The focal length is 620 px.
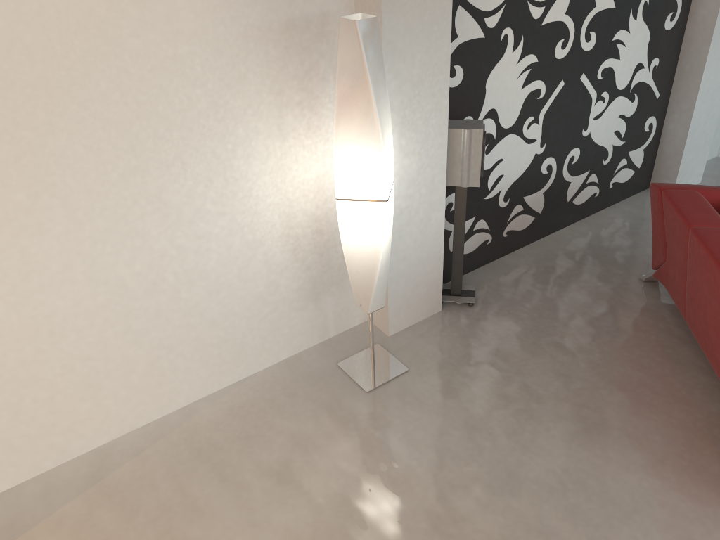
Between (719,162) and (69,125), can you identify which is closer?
(69,125)

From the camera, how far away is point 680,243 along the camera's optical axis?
3.16m

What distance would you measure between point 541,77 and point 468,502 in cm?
246

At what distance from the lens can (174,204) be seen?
266 centimetres

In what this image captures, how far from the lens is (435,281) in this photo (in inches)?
142

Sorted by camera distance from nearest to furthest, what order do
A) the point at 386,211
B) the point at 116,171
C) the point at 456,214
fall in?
the point at 116,171 < the point at 386,211 < the point at 456,214

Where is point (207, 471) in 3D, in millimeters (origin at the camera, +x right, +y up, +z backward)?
(-689, -908, -2811)

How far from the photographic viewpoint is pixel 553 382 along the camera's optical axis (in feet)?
10.5

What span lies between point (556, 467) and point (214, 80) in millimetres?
2205

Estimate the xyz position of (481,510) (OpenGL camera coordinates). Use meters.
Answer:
(0.50, -0.99, -2.58)

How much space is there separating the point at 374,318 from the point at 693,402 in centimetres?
169

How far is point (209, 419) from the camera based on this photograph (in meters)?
3.08

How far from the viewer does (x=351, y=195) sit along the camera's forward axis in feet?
8.80

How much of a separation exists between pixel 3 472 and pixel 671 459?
116 inches

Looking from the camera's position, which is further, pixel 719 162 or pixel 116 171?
pixel 719 162

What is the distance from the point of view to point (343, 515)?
259 centimetres

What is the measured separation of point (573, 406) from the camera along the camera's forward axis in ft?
10.0

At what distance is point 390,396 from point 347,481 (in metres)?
0.55

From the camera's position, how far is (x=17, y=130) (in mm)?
2195

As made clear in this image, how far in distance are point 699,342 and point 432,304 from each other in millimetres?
1399

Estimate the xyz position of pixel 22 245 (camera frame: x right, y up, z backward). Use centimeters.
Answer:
(-128, 9, -237)

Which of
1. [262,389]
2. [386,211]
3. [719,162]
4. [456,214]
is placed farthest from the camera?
[719,162]

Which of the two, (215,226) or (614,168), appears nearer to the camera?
(215,226)
